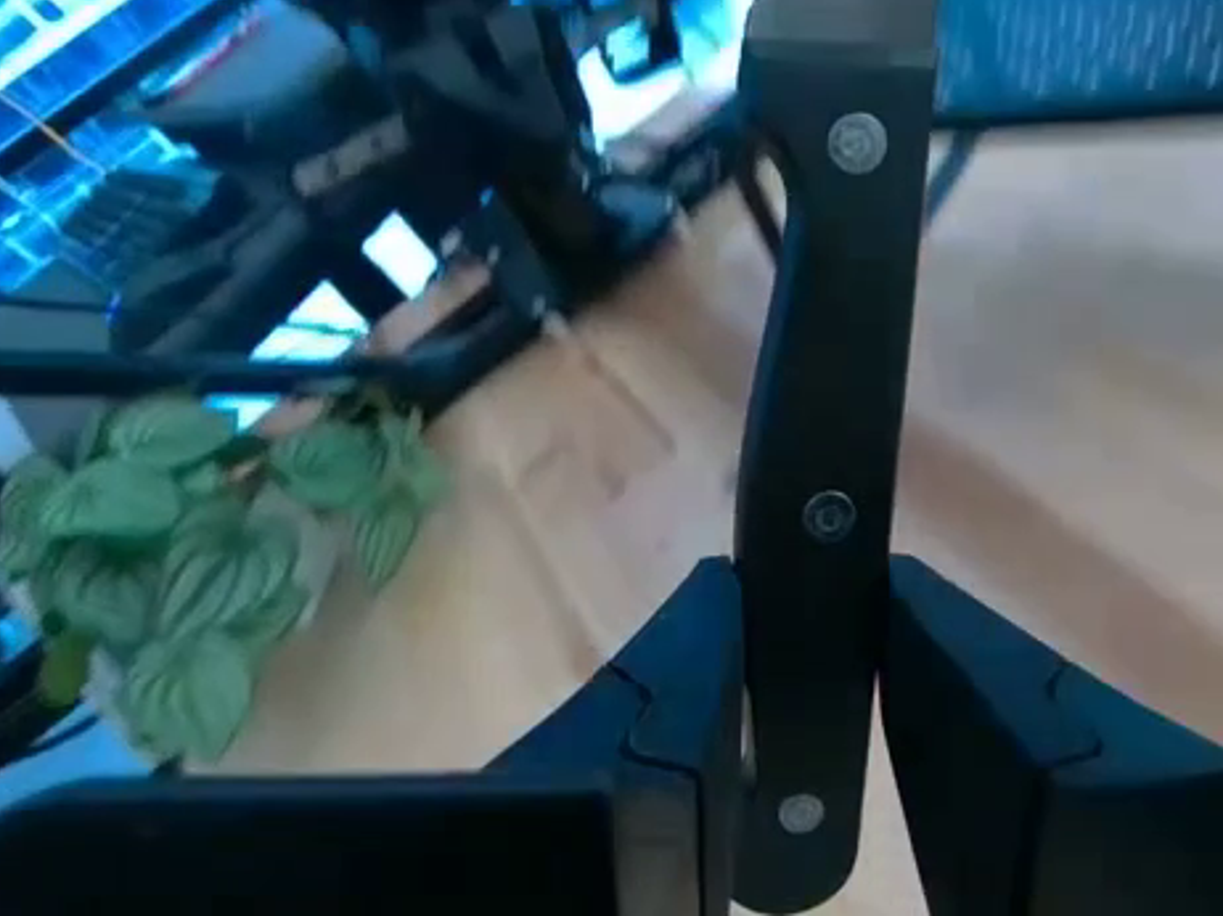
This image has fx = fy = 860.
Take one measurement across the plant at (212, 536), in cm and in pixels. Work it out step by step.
Physical size: about 15.3 cm
Endpoints: (93, 422), (299, 621)
Apparent size = sqrt((299 - 93)^2 + (621 - 422)^2) = 286 px
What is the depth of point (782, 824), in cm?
10.4
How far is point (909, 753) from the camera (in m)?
0.086
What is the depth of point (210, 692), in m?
0.395
